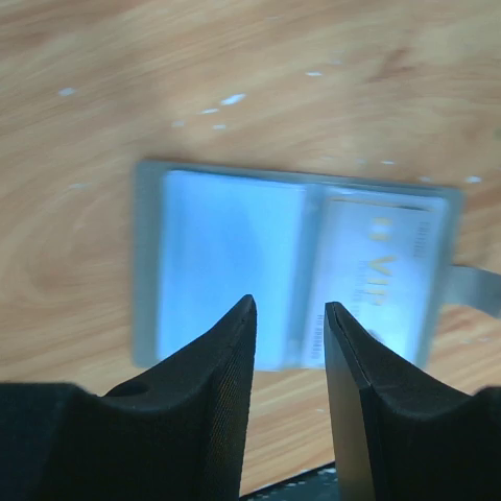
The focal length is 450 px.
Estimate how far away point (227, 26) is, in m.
0.193
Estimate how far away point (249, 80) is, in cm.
20.0
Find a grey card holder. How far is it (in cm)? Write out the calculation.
Pixel: (297, 239)
Edge pixels: (135, 262), (500, 275)
Size in pixels = √((500 - 135)² + (275 - 262)²) = 365 px
Actual size ≈ 17.9 cm
Distance from the camera = focal length × actual size / size in pixels = 450 × 17.9 / 365 = 22.1 cm
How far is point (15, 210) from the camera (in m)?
0.202
